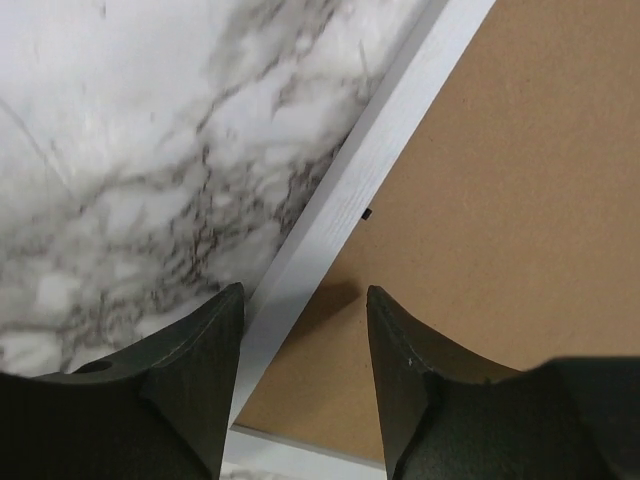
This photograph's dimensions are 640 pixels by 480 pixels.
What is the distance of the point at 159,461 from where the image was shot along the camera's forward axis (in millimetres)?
71

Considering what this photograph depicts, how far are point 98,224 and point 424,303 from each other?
0.443 ft

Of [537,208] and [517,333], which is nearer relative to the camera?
[537,208]

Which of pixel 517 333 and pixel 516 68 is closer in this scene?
pixel 516 68

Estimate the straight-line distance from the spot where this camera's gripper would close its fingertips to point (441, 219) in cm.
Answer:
6.7

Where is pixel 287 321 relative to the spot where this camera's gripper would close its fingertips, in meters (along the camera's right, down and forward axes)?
(-0.007, 0.011, 0.005)

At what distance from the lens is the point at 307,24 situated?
13.1cm

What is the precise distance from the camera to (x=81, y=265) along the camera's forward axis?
0.434 feet

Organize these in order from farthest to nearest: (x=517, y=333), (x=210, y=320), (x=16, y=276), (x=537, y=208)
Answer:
(x=517, y=333), (x=537, y=208), (x=16, y=276), (x=210, y=320)

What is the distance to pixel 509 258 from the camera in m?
0.18

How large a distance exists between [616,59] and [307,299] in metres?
0.17

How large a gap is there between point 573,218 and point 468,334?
75 mm

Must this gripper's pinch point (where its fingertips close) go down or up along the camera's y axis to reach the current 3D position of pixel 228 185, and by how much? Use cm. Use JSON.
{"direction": "up", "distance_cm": 4.0}

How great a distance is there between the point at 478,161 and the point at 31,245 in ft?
0.55

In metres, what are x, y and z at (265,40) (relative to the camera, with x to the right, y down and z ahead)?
(-0.019, -0.068, 0.129)

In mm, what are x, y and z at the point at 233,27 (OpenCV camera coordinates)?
(-29, -70, 125)

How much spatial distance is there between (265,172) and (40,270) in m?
0.08

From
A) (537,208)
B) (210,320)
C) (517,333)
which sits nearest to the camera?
(210,320)

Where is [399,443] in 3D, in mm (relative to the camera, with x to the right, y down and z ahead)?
(17, 44, 86)

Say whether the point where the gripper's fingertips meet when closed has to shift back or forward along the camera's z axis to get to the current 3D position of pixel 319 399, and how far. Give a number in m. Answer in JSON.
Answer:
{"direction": "forward", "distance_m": 0.031}

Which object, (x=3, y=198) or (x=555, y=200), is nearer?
(x=3, y=198)

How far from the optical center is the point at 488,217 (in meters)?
0.17

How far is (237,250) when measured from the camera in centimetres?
14.8

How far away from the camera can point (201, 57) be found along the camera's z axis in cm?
12.5

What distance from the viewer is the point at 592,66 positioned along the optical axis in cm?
16.4

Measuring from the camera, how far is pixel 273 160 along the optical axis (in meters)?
0.14
